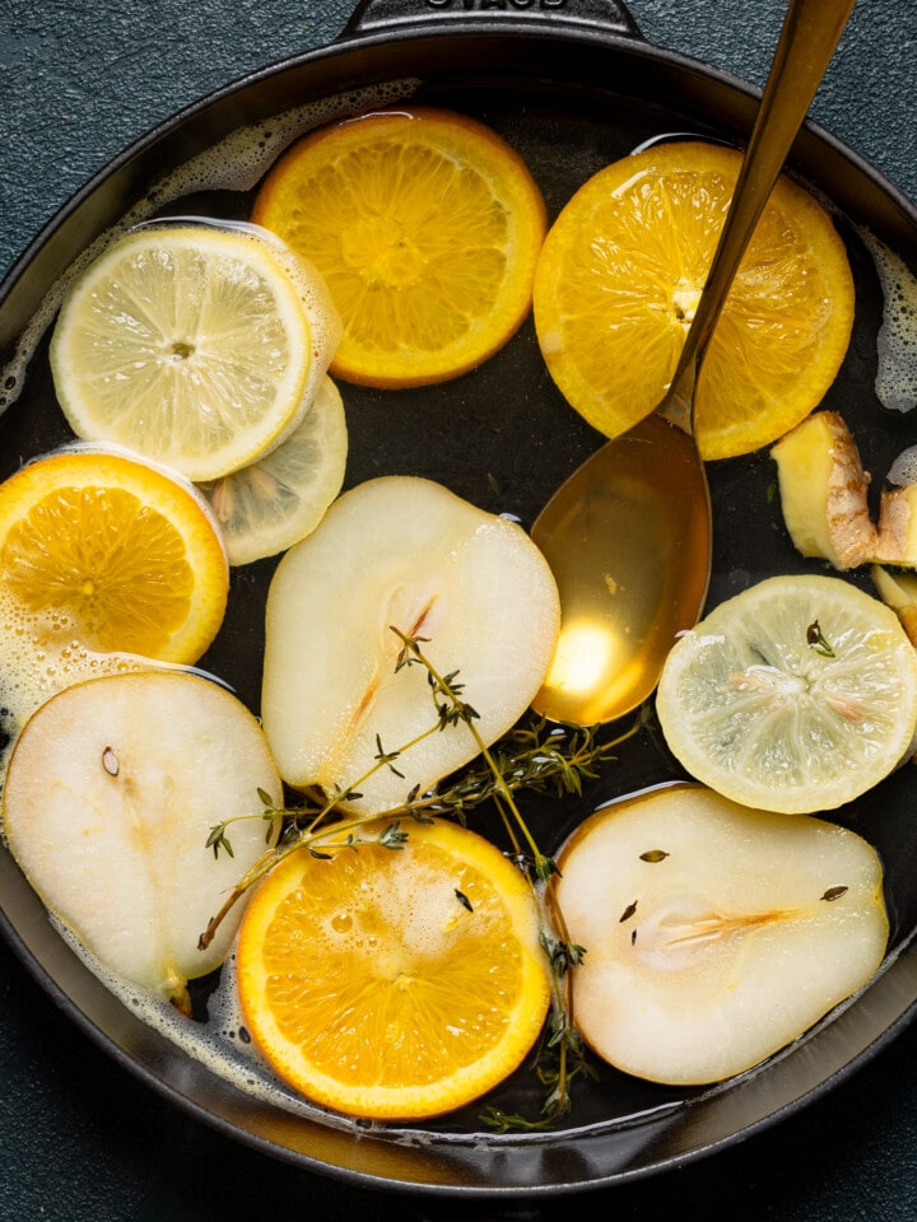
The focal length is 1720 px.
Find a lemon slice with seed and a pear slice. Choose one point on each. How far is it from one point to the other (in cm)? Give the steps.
Lemon slice with seed: at (189, 346), depth ≈ 40.6 cm
Pear slice: at (712, 929), depth ≈ 41.0 cm
Gap in the image plane ≈ 18.6 cm
Depth gap = 41.0 − 40.6 = 0.4 cm
Total distance = √(gap in the image plane² + depth gap²) = √(18.6² + 0.4²) = 18.6 cm
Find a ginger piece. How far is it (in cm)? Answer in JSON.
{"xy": [825, 491], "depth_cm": 40.8}
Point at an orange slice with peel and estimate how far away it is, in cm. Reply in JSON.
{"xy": [661, 284], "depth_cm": 40.5}
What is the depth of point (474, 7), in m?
0.395
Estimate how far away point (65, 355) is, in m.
0.409
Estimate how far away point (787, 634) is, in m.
0.410
